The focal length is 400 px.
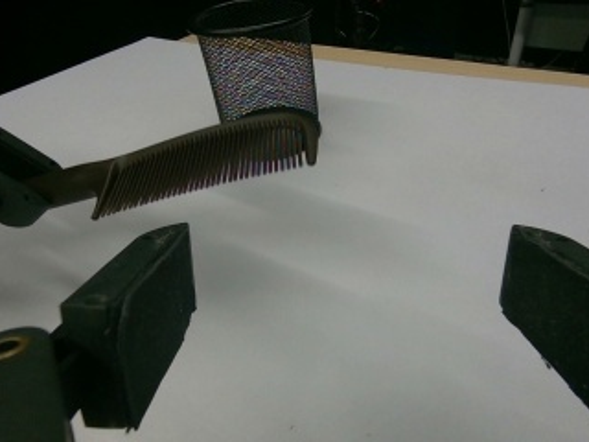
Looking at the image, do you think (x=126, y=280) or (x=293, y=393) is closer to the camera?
(x=126, y=280)

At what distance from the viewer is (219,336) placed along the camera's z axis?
201 millimetres

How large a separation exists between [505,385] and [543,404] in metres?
0.015

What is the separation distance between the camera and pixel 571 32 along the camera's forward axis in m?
1.307

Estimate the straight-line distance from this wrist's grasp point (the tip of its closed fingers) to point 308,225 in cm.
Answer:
14.2

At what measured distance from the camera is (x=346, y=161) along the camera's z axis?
30.2 cm

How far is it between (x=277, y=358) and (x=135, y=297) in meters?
0.132

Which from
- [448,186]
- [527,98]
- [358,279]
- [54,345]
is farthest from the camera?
[527,98]

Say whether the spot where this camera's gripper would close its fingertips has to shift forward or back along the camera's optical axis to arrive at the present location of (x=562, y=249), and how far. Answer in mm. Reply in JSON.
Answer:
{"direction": "back", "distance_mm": 38}

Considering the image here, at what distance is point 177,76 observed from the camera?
48.3 cm

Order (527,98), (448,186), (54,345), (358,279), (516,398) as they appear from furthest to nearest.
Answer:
(527,98)
(448,186)
(358,279)
(516,398)
(54,345)

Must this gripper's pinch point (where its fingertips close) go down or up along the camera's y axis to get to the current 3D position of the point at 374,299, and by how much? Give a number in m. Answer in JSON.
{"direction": "down", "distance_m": 0.034}

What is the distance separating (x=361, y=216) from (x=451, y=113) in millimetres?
152

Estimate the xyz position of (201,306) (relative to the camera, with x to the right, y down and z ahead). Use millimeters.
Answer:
(-49, 46, 216)

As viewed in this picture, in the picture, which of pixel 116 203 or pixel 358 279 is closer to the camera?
pixel 116 203

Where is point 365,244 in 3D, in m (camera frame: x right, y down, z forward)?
(0.042, 0.014, 0.235)

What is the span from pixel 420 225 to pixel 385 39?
202.1 centimetres

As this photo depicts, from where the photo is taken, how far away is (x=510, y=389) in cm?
16.1

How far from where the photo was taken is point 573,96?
0.329 meters

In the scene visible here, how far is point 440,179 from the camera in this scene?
271 mm

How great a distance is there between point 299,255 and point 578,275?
176 millimetres

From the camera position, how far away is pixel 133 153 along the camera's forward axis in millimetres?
204

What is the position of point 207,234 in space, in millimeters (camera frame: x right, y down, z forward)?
(-56, 9, 259)

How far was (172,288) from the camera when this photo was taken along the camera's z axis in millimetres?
83

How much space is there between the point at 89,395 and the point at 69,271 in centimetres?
21.2

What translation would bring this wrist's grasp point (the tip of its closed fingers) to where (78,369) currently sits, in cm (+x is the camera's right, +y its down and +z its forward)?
(-4.7, 1.6, -4.9)

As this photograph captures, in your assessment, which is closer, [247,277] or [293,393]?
[293,393]
